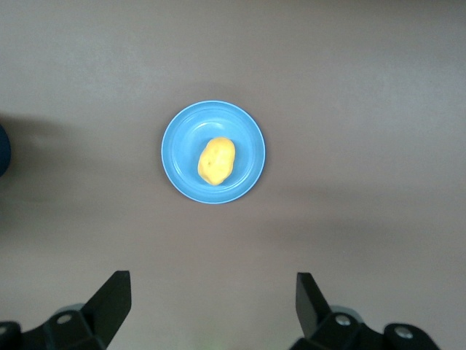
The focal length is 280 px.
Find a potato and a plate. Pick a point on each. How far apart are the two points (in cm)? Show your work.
Potato: pixel (215, 160), depth: about 51.5 cm
Plate: pixel (179, 150), depth: about 55.2 cm
Offset across the image: about 7.7 cm
Depth offset = 55.2 - 51.5 = 3.7 cm
Distance = sqrt(offset across the image^2 + depth offset^2) = sqrt(7.7^2 + 3.7^2) = 8.5 cm
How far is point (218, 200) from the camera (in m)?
0.567
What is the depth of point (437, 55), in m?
0.538
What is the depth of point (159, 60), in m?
0.528
